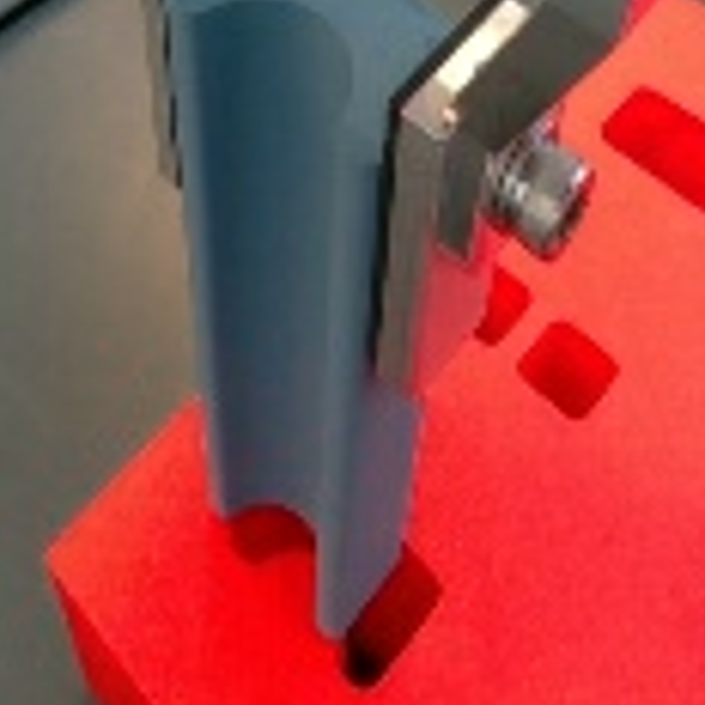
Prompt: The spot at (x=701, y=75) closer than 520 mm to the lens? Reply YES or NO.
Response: YES

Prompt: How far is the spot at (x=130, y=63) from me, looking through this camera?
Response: 356 mm

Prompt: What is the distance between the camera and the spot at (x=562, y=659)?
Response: 191 mm

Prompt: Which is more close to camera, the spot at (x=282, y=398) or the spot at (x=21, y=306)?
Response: the spot at (x=282, y=398)

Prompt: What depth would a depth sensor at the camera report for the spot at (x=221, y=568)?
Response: 198 mm

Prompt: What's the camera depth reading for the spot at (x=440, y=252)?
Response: 119 mm

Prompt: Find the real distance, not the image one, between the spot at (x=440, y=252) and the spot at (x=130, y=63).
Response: 265 mm

